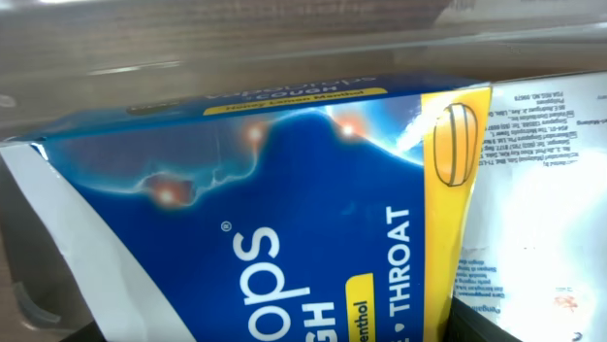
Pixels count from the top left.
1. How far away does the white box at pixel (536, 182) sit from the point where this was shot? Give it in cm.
It's 8.6 centimeters away.
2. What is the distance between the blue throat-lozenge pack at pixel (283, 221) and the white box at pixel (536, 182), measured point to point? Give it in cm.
Best guess: 7.5 centimeters.
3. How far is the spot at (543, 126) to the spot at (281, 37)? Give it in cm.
The distance is about 9.9 centimeters.
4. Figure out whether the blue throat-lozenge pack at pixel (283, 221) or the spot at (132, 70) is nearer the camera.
That would be the blue throat-lozenge pack at pixel (283, 221).
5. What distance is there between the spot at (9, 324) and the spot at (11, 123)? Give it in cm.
About 11.5 centimeters, straight-line.
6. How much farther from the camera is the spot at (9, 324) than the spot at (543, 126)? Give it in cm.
9.3 centimeters, approximately.
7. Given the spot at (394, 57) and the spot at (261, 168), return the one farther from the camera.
the spot at (394, 57)
